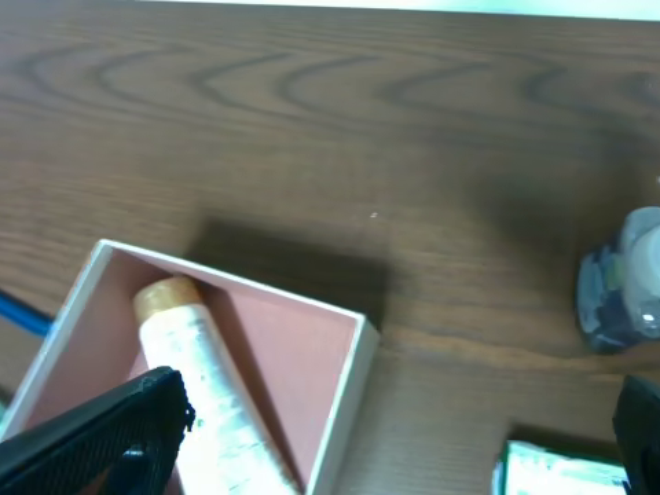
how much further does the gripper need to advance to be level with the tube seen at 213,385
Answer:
about 0.173 metres
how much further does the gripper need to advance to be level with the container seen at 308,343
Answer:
about 0.222 metres
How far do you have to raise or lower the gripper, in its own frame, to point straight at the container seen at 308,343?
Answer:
down 0.150 metres
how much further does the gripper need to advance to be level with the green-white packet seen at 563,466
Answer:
about 0.137 metres
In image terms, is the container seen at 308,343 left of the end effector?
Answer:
yes
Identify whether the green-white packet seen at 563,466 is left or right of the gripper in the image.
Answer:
right
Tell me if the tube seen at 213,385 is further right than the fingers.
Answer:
no
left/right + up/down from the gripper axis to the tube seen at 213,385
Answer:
left 0.129 metres / down 0.150 metres
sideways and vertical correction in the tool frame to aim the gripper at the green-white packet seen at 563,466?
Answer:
right 0.112 metres / down 0.187 metres
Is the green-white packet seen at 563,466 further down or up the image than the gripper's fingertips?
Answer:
down
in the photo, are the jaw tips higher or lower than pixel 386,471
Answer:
higher
